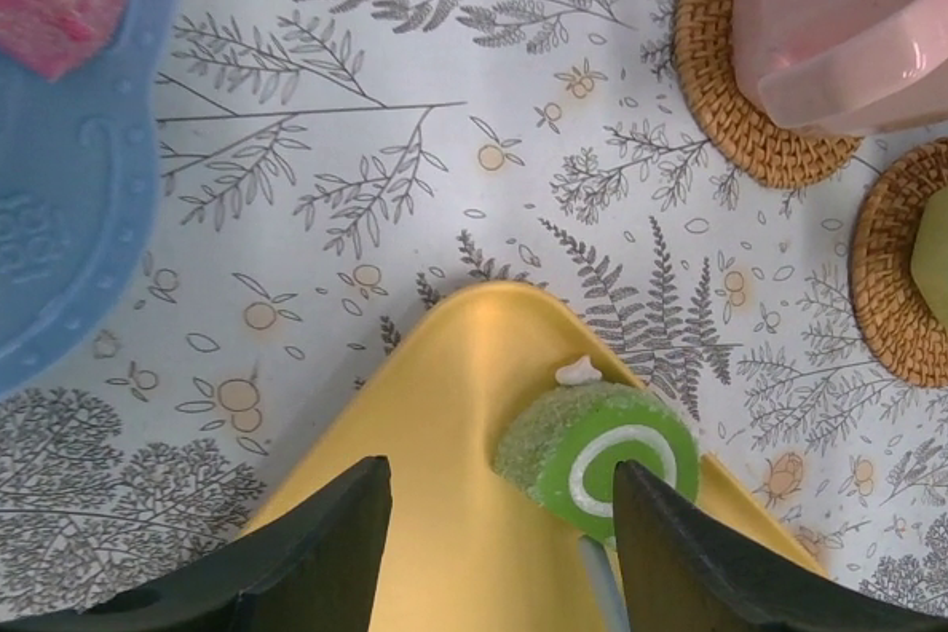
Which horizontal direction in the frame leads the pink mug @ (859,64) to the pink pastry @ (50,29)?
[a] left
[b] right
a
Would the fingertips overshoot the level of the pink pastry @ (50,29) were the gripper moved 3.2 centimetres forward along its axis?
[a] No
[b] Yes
a
